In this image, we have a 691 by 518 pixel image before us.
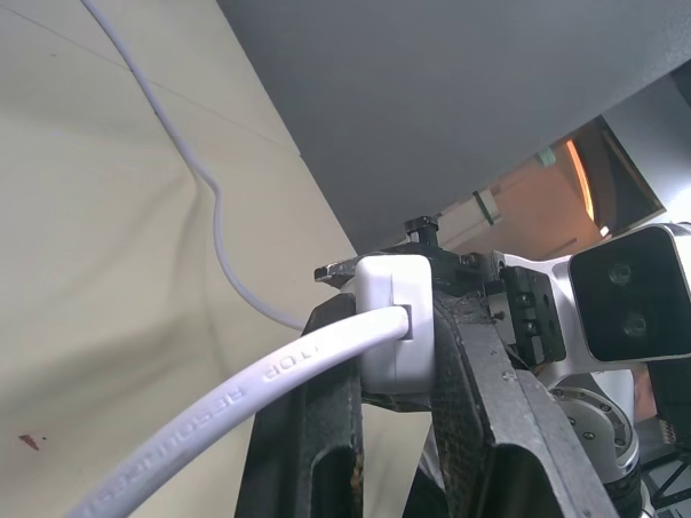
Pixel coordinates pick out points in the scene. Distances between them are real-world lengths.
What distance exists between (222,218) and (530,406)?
0.961ft

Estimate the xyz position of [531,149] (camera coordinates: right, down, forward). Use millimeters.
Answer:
(342, -202, 824)

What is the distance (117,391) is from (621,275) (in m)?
0.19

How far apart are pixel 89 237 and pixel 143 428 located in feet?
0.30

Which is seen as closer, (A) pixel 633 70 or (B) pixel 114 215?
(B) pixel 114 215

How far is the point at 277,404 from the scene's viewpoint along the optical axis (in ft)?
0.22

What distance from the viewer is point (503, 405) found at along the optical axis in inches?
2.47

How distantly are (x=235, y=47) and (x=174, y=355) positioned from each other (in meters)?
0.51

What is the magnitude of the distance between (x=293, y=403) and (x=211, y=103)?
1.369 ft

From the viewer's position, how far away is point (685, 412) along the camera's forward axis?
14.2 cm

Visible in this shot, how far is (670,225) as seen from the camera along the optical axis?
139 mm

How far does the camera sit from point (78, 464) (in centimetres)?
15.3

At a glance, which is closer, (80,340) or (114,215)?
(80,340)

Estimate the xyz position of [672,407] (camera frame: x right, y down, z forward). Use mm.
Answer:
(109, 50, 146)

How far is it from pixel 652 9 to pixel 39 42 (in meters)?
0.81

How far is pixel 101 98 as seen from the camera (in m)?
0.28

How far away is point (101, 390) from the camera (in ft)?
0.57

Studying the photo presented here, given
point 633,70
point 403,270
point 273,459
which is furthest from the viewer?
point 633,70

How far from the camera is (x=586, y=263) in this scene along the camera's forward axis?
0.16 m

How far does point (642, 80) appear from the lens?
2.465 ft

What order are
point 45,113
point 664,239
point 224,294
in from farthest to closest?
point 224,294, point 45,113, point 664,239

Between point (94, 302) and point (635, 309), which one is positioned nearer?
point (635, 309)

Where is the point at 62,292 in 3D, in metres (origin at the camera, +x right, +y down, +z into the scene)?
(-0.115, 0.013, 0.182)
